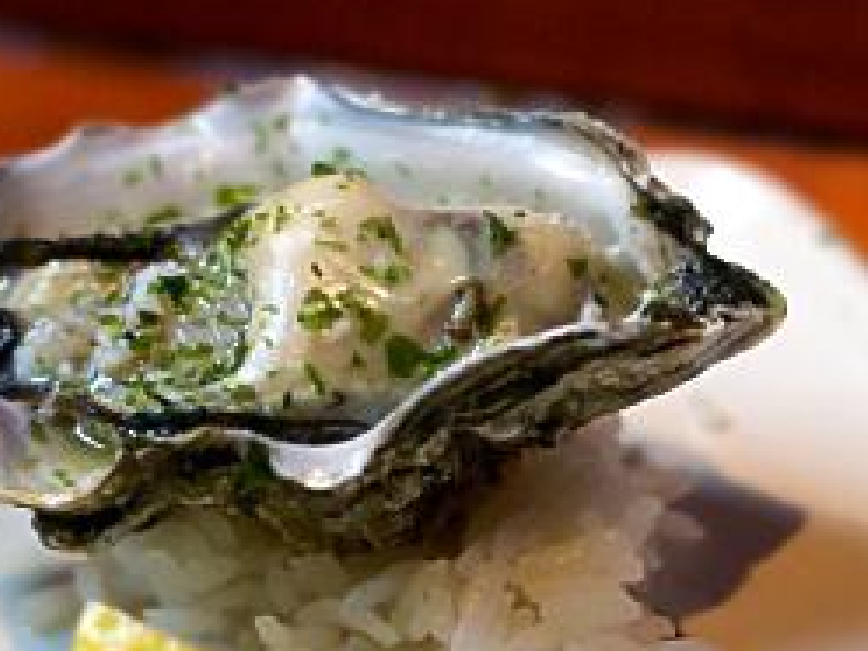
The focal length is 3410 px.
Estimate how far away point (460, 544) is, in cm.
35.1
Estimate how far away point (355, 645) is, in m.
0.348
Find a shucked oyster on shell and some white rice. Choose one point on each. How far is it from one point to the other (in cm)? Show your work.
Shucked oyster on shell: pixel (299, 309), depth ≈ 34.2 cm
White rice: pixel (432, 610), depth ≈ 34.3 cm
Offset across the image ≈ 3.3 cm
Depth offset = 34.3 − 34.2 = 0.1 cm
Distance = √(offset across the image² + depth offset²) = √(3.3² + 0.1²) = 3.3 cm
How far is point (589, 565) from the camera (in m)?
0.344
